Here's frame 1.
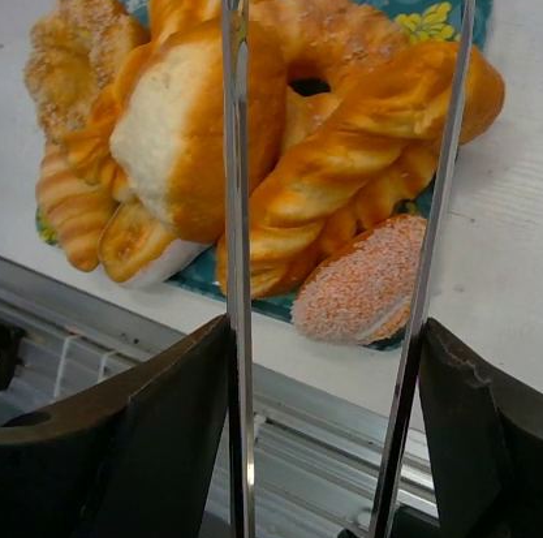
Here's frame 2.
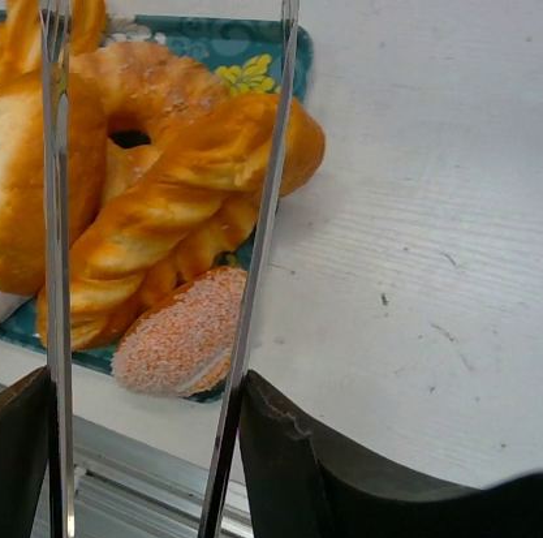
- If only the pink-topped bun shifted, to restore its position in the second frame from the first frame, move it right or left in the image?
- Left
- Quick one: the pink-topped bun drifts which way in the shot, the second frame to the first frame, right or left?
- Right
